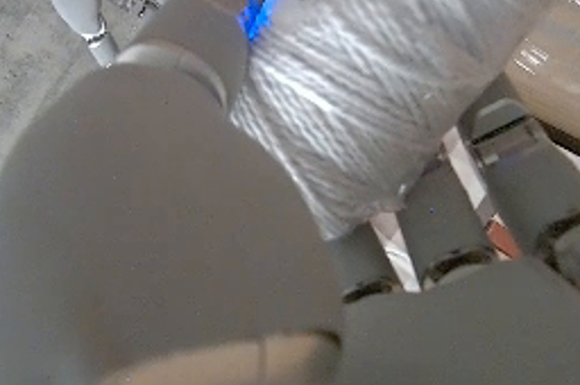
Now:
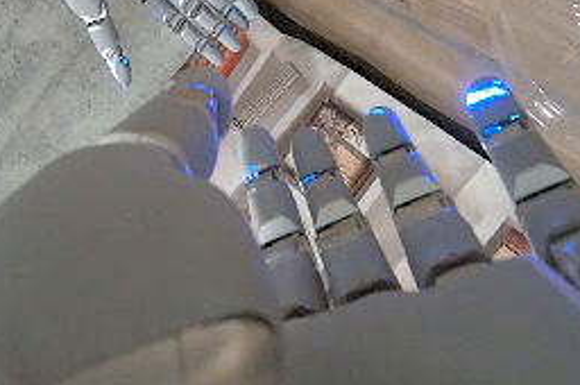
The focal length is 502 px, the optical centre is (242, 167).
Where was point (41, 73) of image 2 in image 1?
[38, 85]
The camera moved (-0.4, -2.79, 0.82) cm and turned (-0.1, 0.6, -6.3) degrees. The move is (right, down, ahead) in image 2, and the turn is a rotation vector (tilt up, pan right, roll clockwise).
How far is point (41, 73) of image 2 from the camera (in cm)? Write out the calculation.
Same point in image 1: (38, 85)
Lens distortion: small, but non-square pixels can throw off triangulation
Estimated depth ≈ 98.6 cm
